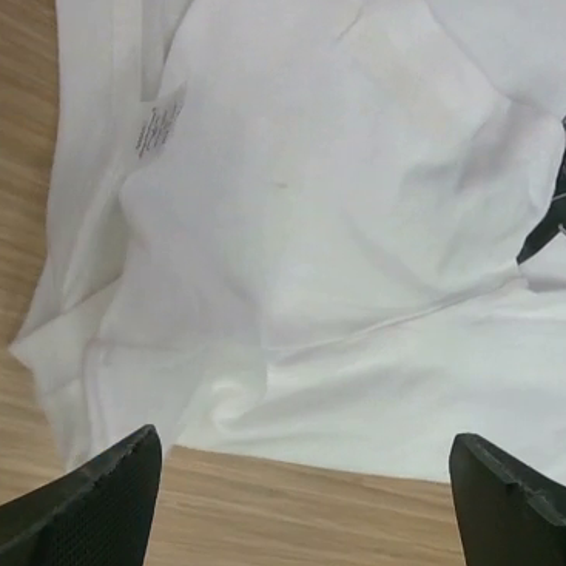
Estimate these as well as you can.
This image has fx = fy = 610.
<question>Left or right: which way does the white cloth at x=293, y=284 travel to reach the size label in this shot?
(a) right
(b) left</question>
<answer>(b)</answer>
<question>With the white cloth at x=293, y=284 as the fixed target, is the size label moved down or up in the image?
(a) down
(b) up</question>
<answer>(a)</answer>
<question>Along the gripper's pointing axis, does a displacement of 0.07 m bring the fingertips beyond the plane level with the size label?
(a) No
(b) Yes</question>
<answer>(a)</answer>
